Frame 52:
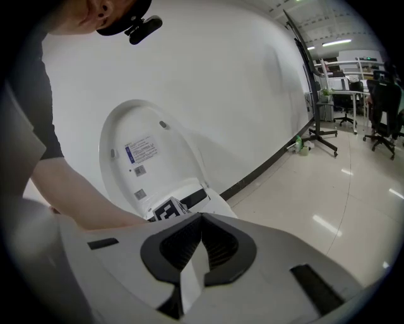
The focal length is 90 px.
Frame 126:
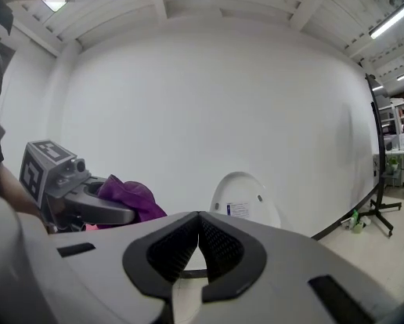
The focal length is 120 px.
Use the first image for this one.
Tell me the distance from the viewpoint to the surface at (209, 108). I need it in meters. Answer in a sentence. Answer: It's about 0.60 m away.
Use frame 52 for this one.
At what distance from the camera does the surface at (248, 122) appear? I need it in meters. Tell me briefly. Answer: Roughly 0.76 m.
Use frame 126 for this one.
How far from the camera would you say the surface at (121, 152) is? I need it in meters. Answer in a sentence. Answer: The depth is 0.71 m.
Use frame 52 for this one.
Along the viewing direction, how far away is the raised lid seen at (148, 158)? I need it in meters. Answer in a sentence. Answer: The camera is 0.39 m from the raised lid seen at (148, 158).
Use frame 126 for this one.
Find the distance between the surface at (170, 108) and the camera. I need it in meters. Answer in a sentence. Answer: The camera is 0.74 m from the surface at (170, 108).
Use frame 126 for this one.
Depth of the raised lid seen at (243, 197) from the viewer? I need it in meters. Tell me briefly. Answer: Around 0.65 m.
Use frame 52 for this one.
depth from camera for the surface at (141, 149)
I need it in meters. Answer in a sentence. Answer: Its depth is about 0.38 m.
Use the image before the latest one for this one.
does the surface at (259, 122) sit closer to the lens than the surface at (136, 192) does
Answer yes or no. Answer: no
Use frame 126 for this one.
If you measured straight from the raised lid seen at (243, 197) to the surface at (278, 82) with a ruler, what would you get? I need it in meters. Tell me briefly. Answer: 0.97 m or so.
